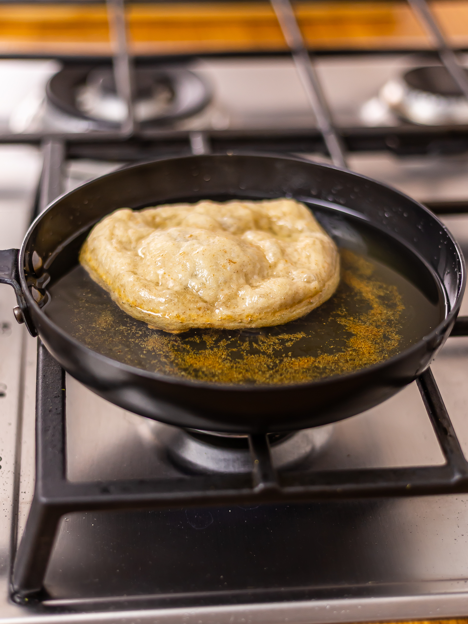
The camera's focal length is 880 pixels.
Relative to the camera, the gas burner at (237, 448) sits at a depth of 0.39 metres.
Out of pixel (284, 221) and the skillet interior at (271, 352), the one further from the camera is pixel (284, 221).
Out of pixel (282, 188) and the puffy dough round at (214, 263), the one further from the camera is pixel (282, 188).
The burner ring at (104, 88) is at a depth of 0.57 metres.
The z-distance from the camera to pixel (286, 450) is 0.39 metres.
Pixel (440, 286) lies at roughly 0.41 metres from the camera.
